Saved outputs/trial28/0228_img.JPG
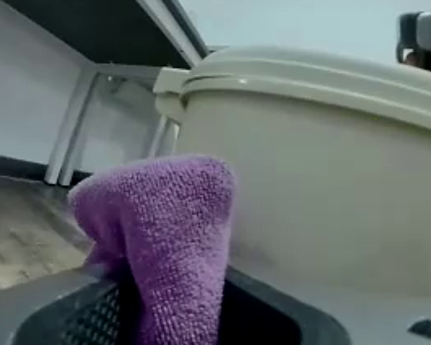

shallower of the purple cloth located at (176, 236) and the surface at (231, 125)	The purple cloth located at (176, 236)
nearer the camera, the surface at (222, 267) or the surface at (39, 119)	The surface at (222, 267)
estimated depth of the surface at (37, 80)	935 millimetres
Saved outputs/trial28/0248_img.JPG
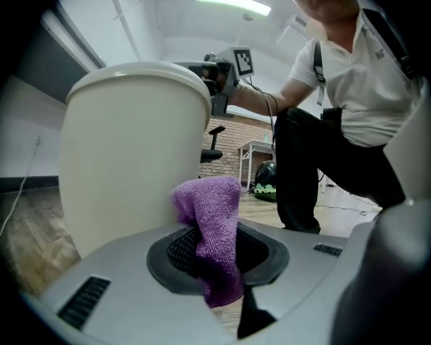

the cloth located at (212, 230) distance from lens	80 millimetres
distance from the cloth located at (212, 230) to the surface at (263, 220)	586 millimetres
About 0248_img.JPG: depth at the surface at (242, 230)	77 millimetres
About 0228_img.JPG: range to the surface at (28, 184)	968 millimetres
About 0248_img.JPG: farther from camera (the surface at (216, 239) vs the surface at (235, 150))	The surface at (235, 150)
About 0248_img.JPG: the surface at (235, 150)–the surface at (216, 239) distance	1952 millimetres
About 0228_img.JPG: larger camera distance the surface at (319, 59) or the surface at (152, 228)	The surface at (319, 59)
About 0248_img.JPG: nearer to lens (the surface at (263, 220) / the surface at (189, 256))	The surface at (189, 256)
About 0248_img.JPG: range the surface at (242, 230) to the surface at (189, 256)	56 millimetres
